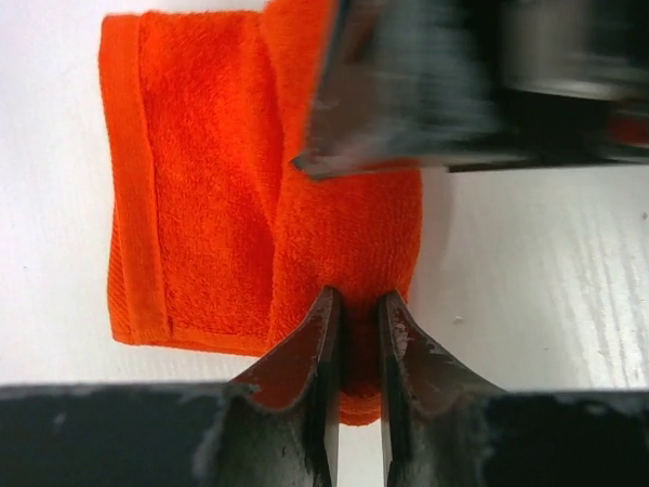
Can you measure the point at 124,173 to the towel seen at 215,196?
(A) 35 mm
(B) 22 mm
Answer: A
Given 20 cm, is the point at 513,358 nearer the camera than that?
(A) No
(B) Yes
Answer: B
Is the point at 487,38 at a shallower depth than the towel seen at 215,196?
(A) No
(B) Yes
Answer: B
